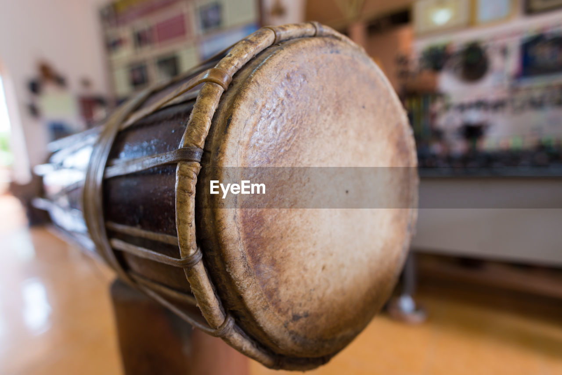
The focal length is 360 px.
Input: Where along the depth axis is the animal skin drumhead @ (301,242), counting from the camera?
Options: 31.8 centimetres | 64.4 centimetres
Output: 31.8 centimetres
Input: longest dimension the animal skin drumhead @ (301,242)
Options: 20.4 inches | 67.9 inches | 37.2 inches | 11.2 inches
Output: 11.2 inches
